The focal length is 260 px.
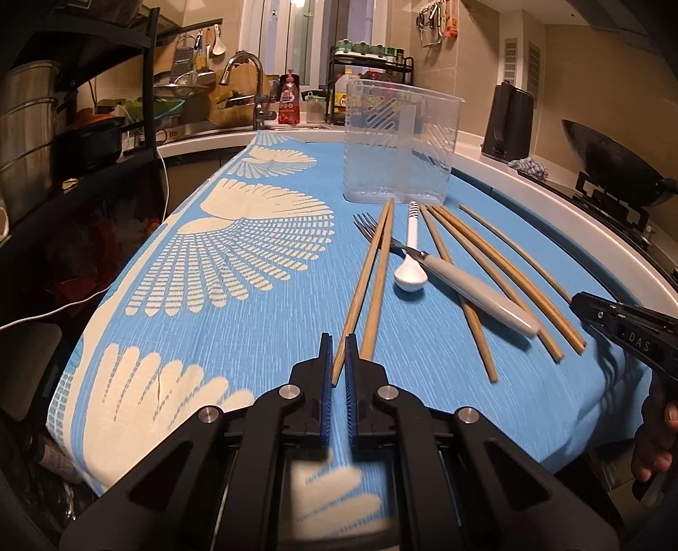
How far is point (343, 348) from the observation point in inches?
5.06

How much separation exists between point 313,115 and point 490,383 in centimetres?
128.6

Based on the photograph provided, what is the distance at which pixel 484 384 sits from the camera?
0.111 m

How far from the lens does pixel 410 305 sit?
16.4 centimetres

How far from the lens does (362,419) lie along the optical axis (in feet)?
0.222

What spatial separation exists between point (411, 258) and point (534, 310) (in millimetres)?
110

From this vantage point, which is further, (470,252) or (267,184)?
(267,184)

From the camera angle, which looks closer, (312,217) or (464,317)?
(464,317)

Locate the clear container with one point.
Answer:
[401, 142]

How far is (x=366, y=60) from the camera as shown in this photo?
898mm

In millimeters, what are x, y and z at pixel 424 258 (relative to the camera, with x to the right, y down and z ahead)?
(64, -13, 188)

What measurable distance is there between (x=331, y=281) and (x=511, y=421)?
5.63 inches

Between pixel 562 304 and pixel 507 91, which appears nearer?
pixel 562 304

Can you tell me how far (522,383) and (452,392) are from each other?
45 millimetres

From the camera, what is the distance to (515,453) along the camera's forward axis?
4.3cm

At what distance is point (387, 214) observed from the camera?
0.276m

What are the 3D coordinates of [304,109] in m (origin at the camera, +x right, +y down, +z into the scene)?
(-0.176, -0.833, 1.106)

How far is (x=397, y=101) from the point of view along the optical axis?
0.803 ft
